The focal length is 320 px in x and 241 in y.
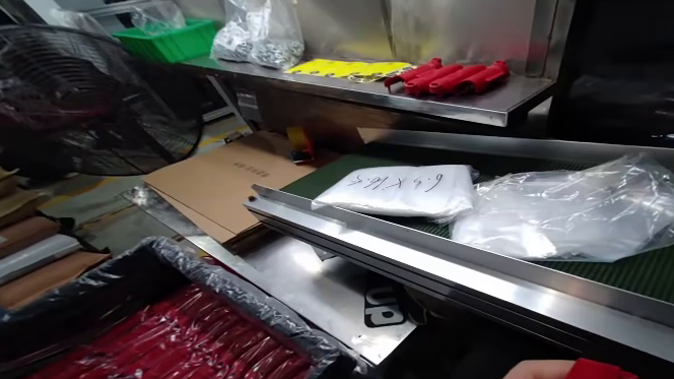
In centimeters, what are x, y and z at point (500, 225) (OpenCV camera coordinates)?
(19.4, 5.2, 36.1)

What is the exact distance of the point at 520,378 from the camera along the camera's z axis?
0.387ft

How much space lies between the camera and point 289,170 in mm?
1039

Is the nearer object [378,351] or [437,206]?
[437,206]

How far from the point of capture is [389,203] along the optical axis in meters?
0.47

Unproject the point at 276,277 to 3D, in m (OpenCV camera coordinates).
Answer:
(-0.138, 0.261, 0.757)

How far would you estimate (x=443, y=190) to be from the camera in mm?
467

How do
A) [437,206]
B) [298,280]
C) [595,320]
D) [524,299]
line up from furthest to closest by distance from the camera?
[298,280] > [437,206] > [524,299] > [595,320]

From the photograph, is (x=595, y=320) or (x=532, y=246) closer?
(x=595, y=320)

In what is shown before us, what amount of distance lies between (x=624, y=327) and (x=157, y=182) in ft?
4.17

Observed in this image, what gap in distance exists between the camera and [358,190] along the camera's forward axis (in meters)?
0.52

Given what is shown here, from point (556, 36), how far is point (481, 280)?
1.444 feet

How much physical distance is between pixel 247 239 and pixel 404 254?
1.766ft

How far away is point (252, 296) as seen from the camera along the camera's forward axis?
19.07 inches

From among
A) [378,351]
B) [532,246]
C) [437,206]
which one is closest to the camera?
[532,246]

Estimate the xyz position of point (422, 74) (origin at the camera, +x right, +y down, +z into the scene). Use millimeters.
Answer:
(133, -231, 542)

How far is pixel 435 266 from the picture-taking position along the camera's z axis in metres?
0.36

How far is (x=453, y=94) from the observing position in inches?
19.02

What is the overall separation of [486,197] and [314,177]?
429mm

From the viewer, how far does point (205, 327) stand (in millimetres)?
626

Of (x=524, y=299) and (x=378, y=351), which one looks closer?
(x=524, y=299)

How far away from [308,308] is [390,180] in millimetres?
387

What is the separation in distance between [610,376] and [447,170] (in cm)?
45.6
